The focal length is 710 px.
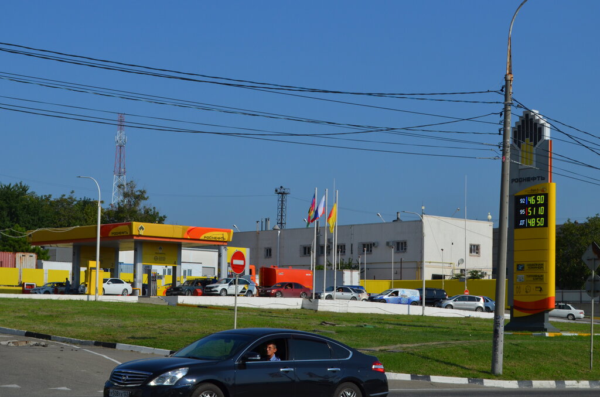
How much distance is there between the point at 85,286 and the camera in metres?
49.0

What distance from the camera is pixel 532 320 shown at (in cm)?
3091

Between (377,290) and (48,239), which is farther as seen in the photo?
(377,290)

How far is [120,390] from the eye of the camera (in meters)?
9.81

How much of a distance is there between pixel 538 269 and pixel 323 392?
22.0m

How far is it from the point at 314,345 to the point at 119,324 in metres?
17.0

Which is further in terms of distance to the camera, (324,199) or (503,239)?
(324,199)

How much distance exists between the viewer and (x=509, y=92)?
19469 mm

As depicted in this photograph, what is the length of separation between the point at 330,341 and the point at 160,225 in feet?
132

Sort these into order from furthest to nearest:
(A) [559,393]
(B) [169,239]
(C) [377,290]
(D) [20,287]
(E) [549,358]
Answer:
(C) [377,290]
(D) [20,287]
(B) [169,239]
(E) [549,358]
(A) [559,393]

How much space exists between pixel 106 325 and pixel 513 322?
57.3 ft

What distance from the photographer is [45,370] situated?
50.2ft

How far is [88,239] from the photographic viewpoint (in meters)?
52.0

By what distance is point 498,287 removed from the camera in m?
18.6

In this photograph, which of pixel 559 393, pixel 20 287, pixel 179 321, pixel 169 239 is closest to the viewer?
pixel 559 393

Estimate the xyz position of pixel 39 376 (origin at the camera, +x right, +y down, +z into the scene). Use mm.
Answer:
(-5269, 3609, 14375)

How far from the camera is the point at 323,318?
3447 cm

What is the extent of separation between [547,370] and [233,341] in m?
12.2

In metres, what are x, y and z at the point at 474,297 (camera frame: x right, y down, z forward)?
(13.73, 7.80, 55.78)

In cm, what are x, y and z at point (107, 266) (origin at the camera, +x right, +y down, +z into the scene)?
(-1570, 557, 5797)

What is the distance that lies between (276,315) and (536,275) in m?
12.4

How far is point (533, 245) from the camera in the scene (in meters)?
30.8

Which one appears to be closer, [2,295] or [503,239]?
[503,239]
